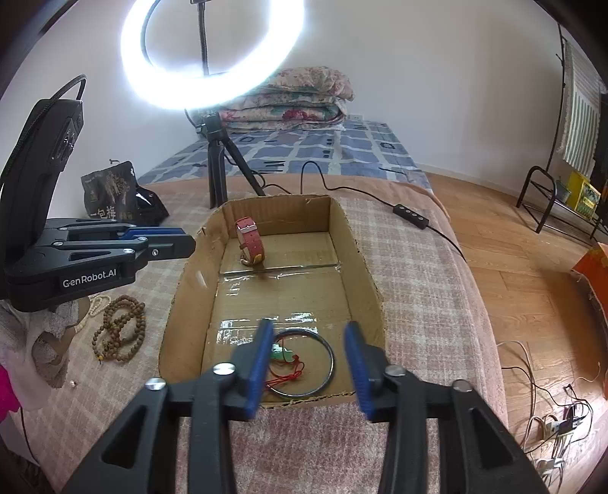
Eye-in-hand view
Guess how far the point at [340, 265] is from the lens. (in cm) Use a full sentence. Along the camera's viewing axis, the point at [340, 265] is 28.8 centimeters out.
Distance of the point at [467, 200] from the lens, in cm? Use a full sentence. By my estimate, the point at [467, 200] is 115.0 centimeters from the camera.
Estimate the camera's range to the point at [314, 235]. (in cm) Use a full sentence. The point at [314, 235] has a depth from the camera of 34.2 centimeters.
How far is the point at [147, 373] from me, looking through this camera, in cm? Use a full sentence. The picture puts the point at [147, 373] at a depth of 19.1 centimeters.
